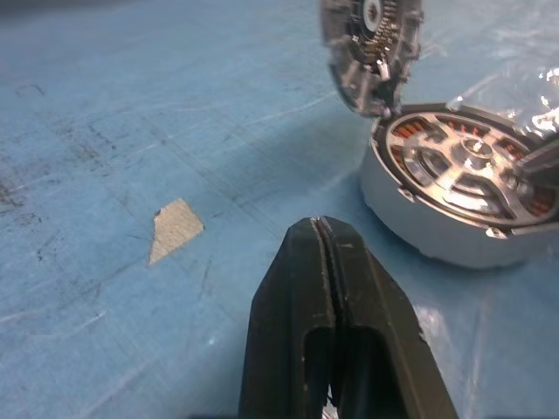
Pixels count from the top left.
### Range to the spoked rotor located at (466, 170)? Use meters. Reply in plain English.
The estimated depth of the spoked rotor located at (466, 170) from the camera is 0.155 meters.

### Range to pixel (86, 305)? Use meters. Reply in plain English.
The estimated depth of pixel (86, 305) from the camera is 0.129 meters.

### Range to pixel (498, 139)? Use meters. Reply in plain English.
The estimated depth of pixel (498, 139) from the camera is 0.177 meters.

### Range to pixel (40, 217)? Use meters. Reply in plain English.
The estimated depth of pixel (40, 217) from the camera is 0.155 meters.

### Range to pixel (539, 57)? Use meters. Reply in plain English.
The estimated depth of pixel (539, 57) from the camera is 0.329 meters.

